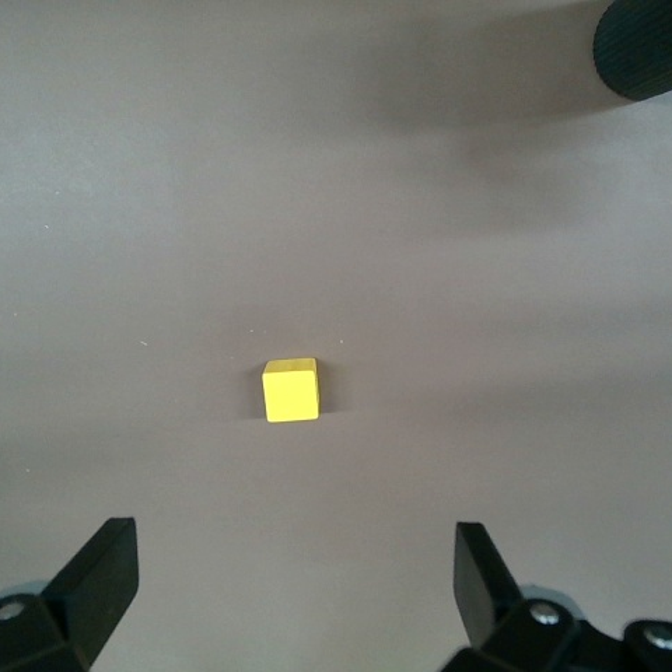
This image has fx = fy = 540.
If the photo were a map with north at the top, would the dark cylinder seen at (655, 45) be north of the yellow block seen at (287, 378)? Yes
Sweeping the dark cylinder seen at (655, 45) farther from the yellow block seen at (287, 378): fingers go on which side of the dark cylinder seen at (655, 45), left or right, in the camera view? Left
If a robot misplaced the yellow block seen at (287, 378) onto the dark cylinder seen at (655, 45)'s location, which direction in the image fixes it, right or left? Left
